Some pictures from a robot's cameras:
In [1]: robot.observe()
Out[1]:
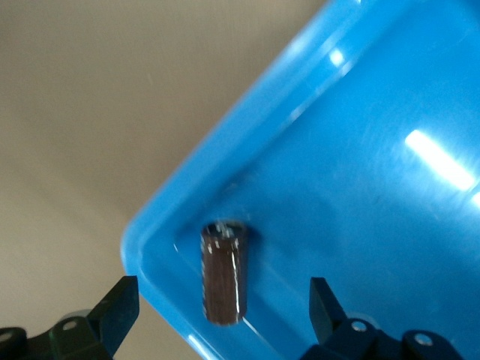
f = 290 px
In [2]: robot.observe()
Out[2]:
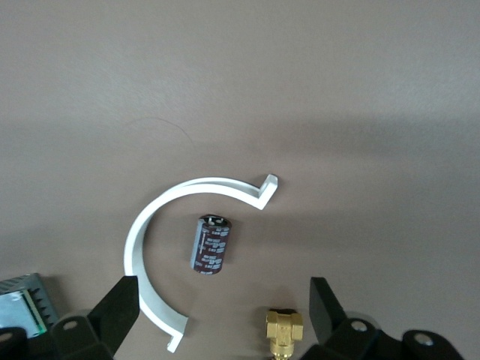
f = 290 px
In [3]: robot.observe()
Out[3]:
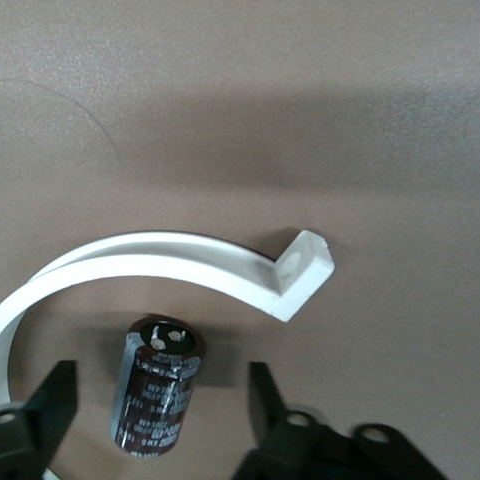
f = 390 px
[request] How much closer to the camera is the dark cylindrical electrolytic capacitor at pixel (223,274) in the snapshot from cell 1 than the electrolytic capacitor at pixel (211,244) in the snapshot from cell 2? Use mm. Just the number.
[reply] 87
